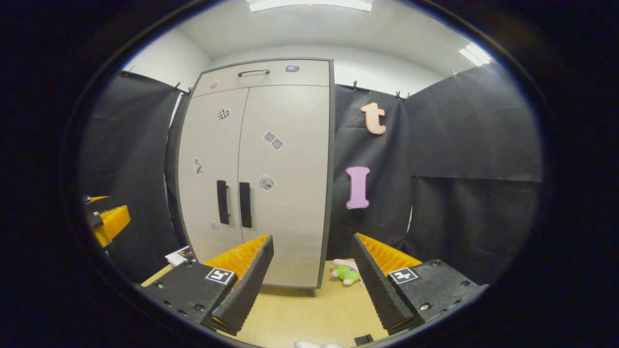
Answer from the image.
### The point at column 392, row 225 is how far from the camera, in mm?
approximately 1010 millimetres

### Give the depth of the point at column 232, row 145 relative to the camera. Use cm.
approximately 42.1 centimetres

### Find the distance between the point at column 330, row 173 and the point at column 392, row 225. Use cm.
approximately 91.8 centimetres

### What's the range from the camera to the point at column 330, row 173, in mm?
approximately 433 millimetres

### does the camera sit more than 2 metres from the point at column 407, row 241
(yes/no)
no

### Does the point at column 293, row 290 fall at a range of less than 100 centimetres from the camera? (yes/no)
yes

